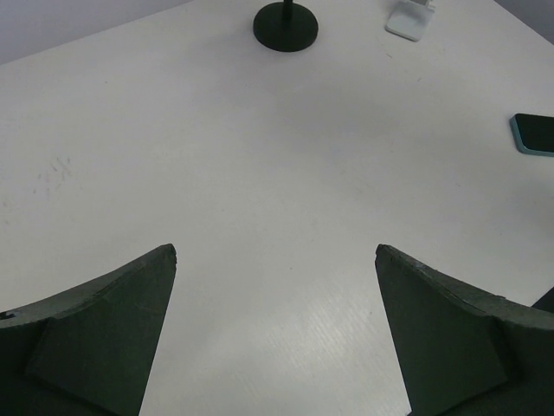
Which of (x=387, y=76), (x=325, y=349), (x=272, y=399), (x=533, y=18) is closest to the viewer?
(x=272, y=399)

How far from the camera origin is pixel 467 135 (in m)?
0.509

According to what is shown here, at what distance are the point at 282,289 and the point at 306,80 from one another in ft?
1.099

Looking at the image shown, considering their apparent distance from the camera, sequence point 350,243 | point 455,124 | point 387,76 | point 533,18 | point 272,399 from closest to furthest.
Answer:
point 272,399
point 350,243
point 455,124
point 387,76
point 533,18

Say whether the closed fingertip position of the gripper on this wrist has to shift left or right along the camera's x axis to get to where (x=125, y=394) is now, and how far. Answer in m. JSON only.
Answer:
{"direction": "left", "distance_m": 0.045}

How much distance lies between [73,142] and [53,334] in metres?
0.475

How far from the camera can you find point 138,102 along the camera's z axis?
0.499 m

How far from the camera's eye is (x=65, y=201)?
16.74 inches

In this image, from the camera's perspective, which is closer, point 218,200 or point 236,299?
point 236,299

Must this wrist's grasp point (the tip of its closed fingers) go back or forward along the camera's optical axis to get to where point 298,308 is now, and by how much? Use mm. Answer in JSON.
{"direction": "forward", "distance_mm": 236}

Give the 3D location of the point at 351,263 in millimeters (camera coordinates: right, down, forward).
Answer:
(88, 61, 412)

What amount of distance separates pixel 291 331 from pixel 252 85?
0.367 m

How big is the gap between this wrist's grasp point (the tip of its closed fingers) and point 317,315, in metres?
0.257

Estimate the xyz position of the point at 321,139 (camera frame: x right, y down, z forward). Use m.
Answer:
(0.061, -0.106, 0.489)

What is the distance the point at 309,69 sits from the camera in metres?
0.548

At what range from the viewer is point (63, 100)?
493 millimetres

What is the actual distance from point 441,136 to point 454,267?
20.3cm

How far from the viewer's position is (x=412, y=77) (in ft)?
1.819

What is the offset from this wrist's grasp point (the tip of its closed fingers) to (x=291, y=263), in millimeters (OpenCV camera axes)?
(16, 42, 258)

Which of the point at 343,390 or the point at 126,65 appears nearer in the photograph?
the point at 343,390

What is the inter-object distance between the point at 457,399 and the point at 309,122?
0.457 m

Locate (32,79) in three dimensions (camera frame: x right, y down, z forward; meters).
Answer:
(-0.373, -0.203, 0.508)

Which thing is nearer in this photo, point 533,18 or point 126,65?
point 126,65

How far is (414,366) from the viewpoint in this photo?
107 mm

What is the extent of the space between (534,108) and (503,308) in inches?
24.20

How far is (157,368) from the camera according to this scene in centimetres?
35.0

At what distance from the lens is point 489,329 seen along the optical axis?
6.8 centimetres
